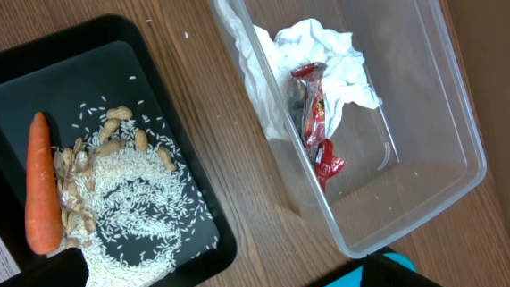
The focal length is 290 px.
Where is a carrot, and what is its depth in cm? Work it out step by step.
Position in the image: (44, 228)
Opposite edges: (33, 120), (46, 253)
Apparent span = √((46 − 33)² + (253 − 120)²) = 134 px
True span ≈ 12.7 cm
Distance from the camera = focal length × true span ÷ apparent span = 290 × 12.7 ÷ 134 = 27.5 cm
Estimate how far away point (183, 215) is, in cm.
32.4
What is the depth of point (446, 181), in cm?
30.8
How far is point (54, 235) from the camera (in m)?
0.274
